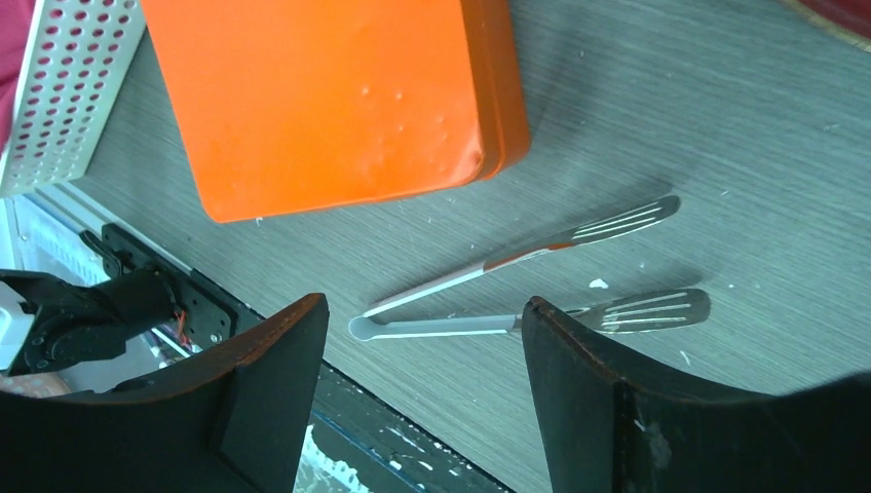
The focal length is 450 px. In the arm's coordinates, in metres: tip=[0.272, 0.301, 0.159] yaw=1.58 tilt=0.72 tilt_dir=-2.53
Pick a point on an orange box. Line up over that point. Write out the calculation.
Orange box: pixel (346, 98)
Spot straight below the gripper: (531, 218)
Error right in the image ≈ -0.077 m
Error up in the image ≈ 0.071 m
Image right, in the arm's axes = (cos(yaw), sin(yaw)) = (cos(1.58), sin(1.58)) = (-0.009, 1.000)
Image up, in the arm's axes = (-sin(yaw), cos(yaw)) = (-1.000, -0.009)
Move = error right × image right + error up × image up = -0.077 × (-0.009, 1.000) + 0.071 × (-1.000, -0.009) = (-0.070, -0.078) m
Goal = tip + move = (0.272, 0.301) + (-0.070, -0.078) = (0.202, 0.223) m
Length of the move = √((-0.070)² + (-0.078)²) = 0.105 m
Already lined up (within 0.02 m)? 0.105 ≥ 0.02, so no
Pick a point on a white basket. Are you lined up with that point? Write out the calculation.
White basket: pixel (85, 31)
Spot straight below the gripper: (531, 218)
Error right in the image ≈ -0.331 m
Error up in the image ≈ 0.125 m
Image right, in the arm's axes = (cos(yaw), sin(yaw)) = (cos(1.58), sin(1.58)) = (-0.009, 1.000)
Image up, in the arm's axes = (-sin(yaw), cos(yaw)) = (-1.000, -0.009)
Move = error right × image right + error up × image up = -0.331 × (-0.009, 1.000) + 0.125 × (-1.000, -0.009) = (-0.122, -0.332) m
Goal = tip + move = (0.272, 0.301) + (-0.122, -0.332) = (0.150, -0.031) m
Length of the move = √((-0.122)² + (-0.332)²) = 0.354 m
Lined up (within 0.02 m)? 0.354 ≥ 0.02, so no
